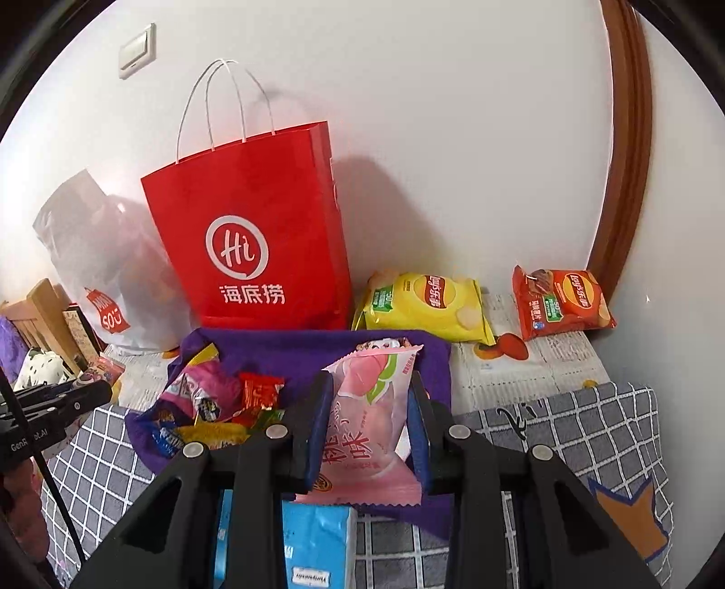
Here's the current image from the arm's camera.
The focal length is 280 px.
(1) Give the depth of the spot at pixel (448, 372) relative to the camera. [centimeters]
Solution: 29.6 cm.
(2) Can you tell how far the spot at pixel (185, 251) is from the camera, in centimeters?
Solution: 29.2 cm.
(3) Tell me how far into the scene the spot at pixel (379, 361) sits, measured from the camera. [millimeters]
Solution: 108 mm.
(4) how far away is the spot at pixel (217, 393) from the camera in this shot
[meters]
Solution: 0.255 m.
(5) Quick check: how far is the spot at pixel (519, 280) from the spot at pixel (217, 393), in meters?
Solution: 0.444 m.
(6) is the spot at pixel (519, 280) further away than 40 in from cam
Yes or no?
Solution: No.
